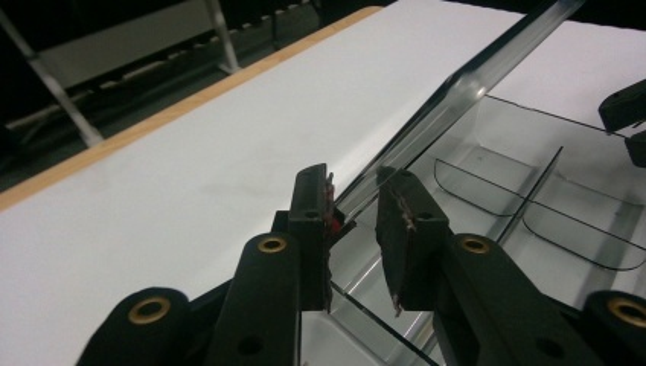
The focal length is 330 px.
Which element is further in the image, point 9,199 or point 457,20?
point 457,20

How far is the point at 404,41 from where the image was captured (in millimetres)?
425

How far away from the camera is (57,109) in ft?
5.27

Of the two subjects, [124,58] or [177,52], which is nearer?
[124,58]

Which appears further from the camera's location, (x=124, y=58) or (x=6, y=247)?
(x=124, y=58)

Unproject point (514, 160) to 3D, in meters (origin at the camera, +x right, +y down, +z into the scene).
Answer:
(0.144, -0.017, 0.248)

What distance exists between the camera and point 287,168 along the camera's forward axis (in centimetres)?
27.3

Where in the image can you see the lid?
(459, 92)

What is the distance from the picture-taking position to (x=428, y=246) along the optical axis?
0.08 metres

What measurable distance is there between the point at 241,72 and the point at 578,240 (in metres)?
0.40

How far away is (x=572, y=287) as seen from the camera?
177mm

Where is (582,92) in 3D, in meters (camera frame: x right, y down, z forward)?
(0.243, -0.085, 0.307)

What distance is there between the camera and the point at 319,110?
1.080 feet

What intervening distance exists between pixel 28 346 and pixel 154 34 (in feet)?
5.35

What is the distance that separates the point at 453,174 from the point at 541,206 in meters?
0.05

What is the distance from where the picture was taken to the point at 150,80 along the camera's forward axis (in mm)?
1811

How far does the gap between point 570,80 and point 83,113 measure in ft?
6.35

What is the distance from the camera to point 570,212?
8.30 inches
